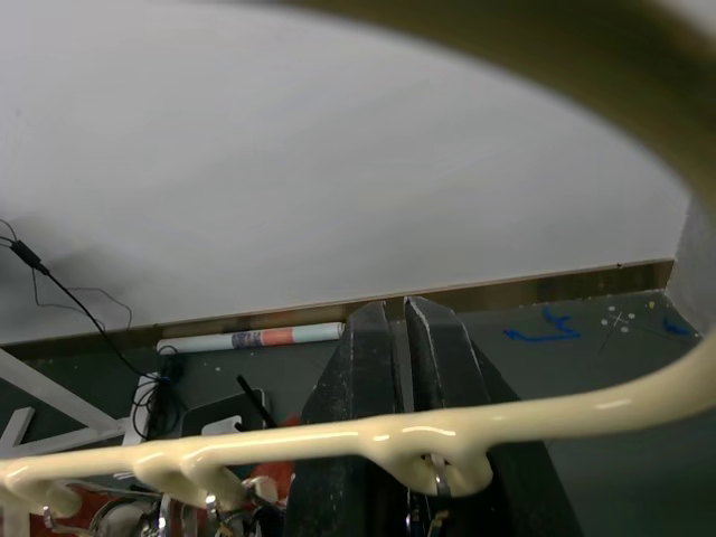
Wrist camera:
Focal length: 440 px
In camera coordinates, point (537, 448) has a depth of 7.4cm.
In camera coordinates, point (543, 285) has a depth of 100.3cm.
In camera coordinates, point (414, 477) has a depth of 6.7cm.
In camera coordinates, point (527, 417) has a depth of 7.0cm.
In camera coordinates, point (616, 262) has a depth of 99.1cm.
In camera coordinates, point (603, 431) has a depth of 7.0cm.
